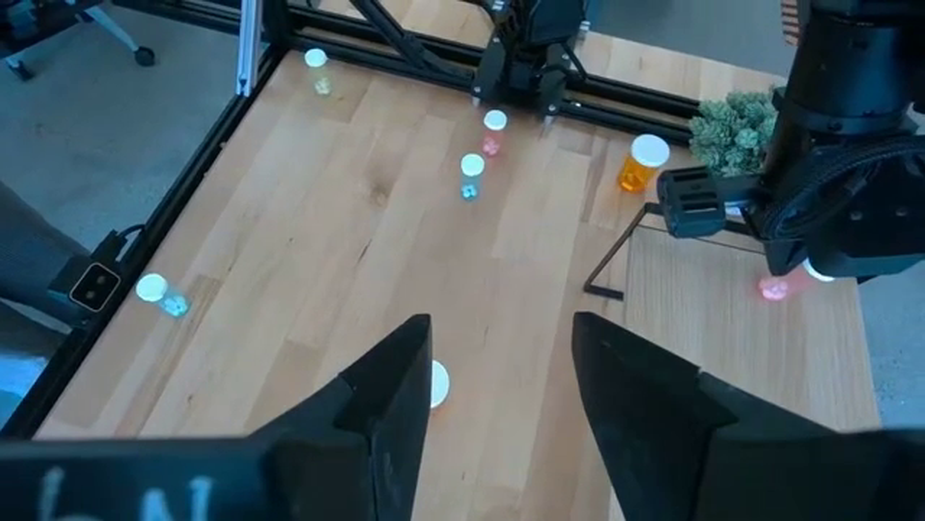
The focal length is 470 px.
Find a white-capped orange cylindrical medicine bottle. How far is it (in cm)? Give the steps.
Location: (651, 152)
Endpoints: (630, 192), (657, 136)
Size in the image = sqrt((657 - 630)**2 + (192 - 136)**2) = 62 px
Physical size ~ 7.6 cm
Distance from the camera = focal length * physical size / size in the image = 470 * 7.6 / 62 = 57.6 cm
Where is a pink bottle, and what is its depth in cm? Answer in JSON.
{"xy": [496, 117], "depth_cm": 57.9}
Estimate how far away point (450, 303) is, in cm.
53.3
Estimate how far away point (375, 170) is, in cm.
61.2
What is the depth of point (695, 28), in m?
1.926
